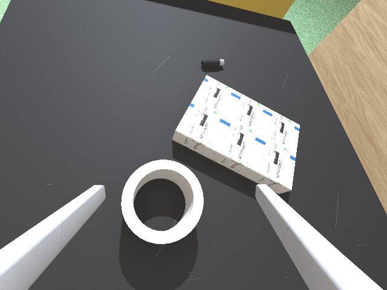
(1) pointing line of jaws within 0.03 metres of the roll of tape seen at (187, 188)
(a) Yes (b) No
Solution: (b)
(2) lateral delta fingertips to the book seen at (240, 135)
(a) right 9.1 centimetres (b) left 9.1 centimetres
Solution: (a)
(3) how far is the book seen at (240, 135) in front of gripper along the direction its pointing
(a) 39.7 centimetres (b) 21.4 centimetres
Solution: (b)
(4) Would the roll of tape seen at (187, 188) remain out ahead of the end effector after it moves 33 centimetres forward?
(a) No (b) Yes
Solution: (a)
